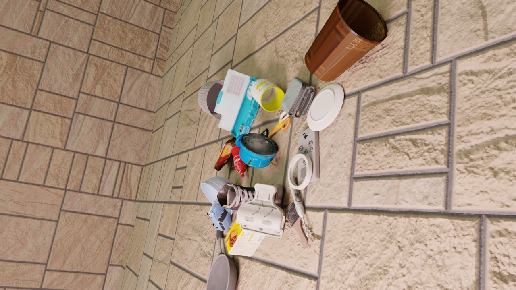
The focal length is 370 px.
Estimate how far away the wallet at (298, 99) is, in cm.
105.1
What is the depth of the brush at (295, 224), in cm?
95.2
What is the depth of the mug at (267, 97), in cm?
119.5
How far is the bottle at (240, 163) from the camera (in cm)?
130.6
